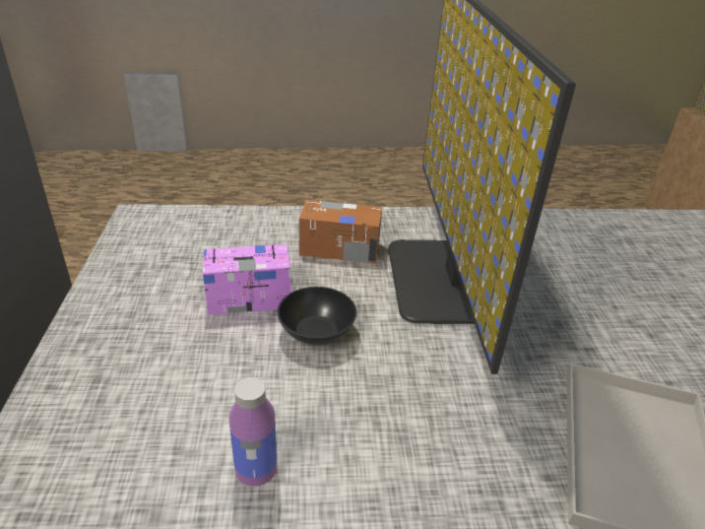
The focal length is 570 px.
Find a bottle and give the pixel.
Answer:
(253, 433)

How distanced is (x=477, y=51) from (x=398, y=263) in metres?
0.362

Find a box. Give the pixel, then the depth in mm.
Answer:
(340, 231), 942 mm

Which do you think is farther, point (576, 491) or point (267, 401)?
point (576, 491)

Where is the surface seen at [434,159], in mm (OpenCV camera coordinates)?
(146, -187, 1005)

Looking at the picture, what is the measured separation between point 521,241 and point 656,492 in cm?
32.4

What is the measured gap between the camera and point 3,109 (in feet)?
3.054

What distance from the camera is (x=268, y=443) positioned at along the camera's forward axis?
23.17 inches

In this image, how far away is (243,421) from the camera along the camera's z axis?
0.564m

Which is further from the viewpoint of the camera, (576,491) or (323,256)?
(323,256)

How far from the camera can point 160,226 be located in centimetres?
103.7

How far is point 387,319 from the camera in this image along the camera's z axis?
854 millimetres

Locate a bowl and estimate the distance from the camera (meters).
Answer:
(316,314), 0.847 meters

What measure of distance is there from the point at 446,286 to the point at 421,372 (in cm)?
19.1

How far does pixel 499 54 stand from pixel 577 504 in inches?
19.88

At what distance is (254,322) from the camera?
834 millimetres

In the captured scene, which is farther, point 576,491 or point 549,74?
point 576,491

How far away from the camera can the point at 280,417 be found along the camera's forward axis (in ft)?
2.282

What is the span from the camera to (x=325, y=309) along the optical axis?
84.8cm

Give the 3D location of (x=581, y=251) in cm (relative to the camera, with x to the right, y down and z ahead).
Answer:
(41.5, -2.3, 103.3)
